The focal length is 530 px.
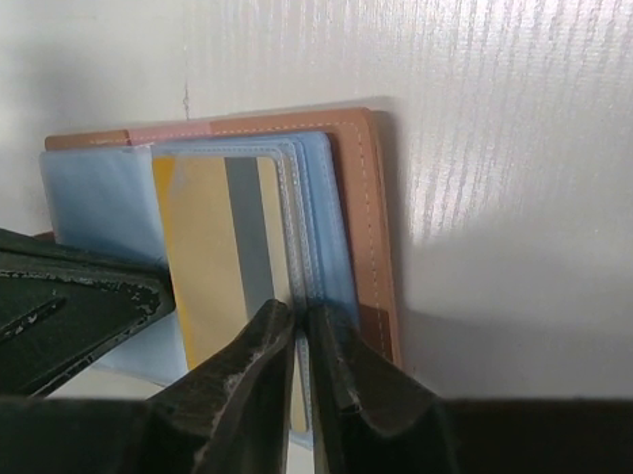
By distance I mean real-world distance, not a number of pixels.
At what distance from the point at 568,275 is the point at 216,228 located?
0.10 metres

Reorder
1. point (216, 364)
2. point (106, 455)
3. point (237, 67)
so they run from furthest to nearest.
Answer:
point (237, 67) → point (216, 364) → point (106, 455)

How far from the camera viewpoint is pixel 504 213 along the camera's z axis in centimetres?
12.2

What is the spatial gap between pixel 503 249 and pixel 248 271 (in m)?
0.07

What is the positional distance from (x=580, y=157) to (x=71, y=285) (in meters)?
0.15

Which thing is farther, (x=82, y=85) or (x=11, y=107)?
(x=11, y=107)

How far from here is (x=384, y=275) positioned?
0.453ft

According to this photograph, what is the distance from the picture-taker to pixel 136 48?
182mm

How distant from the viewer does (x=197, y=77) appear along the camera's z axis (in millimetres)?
169

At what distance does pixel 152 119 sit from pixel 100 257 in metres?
0.05

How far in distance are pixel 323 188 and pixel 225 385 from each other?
0.220 ft

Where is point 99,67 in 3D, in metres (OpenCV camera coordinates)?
(-0.080, -0.063, 0.196)

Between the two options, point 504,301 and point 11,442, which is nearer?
point 11,442

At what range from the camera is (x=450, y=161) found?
0.13 meters

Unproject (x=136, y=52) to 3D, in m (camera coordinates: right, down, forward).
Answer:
(-0.062, -0.064, 0.183)

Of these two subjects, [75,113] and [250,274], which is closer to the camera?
[250,274]

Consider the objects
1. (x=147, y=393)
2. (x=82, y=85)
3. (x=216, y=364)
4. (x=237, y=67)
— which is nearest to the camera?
(x=216, y=364)

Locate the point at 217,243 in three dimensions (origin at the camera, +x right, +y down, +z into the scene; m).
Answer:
(-0.030, 0.002, 0.164)

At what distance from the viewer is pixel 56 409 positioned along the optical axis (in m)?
0.03

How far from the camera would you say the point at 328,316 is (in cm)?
12.6

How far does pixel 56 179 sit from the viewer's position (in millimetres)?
217

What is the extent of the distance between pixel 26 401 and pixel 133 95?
17.3cm

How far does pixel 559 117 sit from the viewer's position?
11.1 cm
